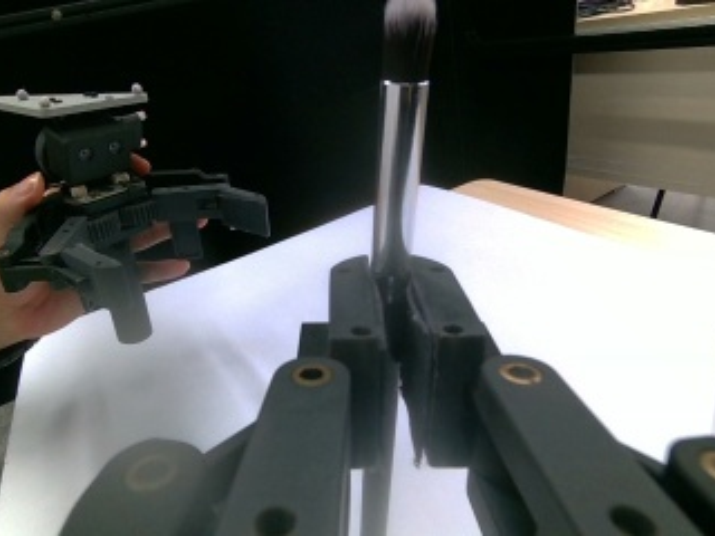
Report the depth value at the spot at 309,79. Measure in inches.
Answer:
Approx. 43.2 in
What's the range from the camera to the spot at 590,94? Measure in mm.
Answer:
Approx. 1563 mm
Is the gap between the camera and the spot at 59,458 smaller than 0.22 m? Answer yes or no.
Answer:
No
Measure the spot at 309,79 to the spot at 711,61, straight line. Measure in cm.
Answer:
Approx. 103.1 cm
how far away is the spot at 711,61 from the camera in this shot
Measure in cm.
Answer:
Approx. 125.9 cm
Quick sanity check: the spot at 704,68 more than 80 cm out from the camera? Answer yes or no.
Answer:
Yes
